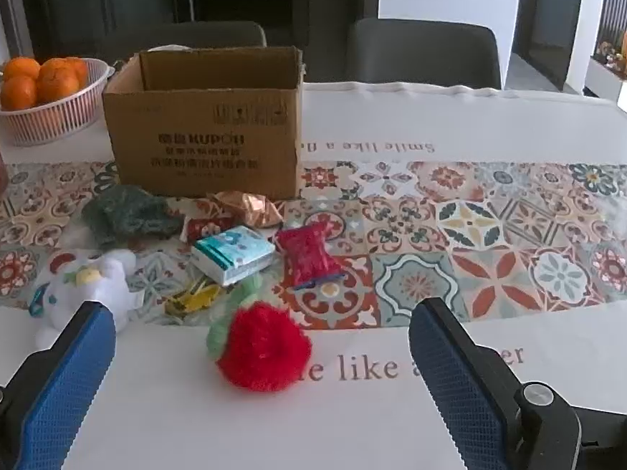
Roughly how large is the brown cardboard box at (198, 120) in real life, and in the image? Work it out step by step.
True size ≈ 23.2 cm
Opposite edges: (105, 119), (300, 123)
Size in pixels = √((300 - 105)² + (123 - 119)²) = 195 px
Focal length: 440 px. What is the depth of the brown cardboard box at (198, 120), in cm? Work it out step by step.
Depth = focal length · true size / size in pixels = 440 · 23.2 / 195 = 52.3 cm
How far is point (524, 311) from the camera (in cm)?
38.6
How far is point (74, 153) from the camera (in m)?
0.681
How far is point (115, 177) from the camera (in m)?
0.621
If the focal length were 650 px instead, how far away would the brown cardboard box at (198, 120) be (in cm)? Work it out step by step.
Depth = focal length · true size / size in pixels = 650 · 23.2 / 195 = 77.3 cm
